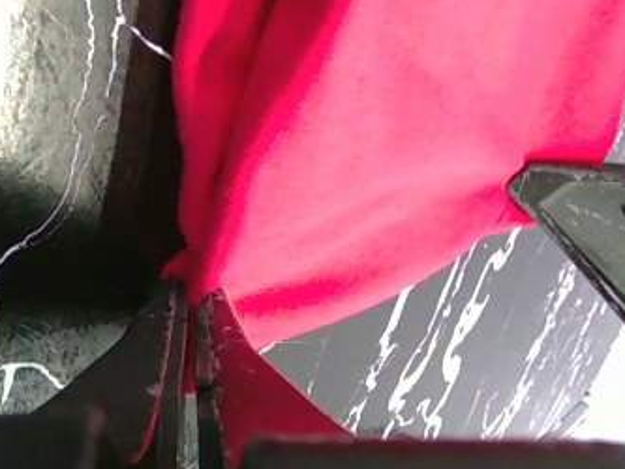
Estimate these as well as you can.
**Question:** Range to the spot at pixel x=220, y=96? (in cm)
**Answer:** 12.6 centimeters

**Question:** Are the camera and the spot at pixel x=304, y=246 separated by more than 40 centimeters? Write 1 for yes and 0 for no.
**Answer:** 0

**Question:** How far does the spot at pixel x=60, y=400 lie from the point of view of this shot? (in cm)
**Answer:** 8.4 centimeters

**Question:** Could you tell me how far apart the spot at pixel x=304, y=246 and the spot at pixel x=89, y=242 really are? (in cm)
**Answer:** 5.6 centimeters

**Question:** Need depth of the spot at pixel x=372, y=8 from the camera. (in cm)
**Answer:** 14.5 centimeters

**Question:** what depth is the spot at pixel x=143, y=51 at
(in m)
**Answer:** 0.116 meters

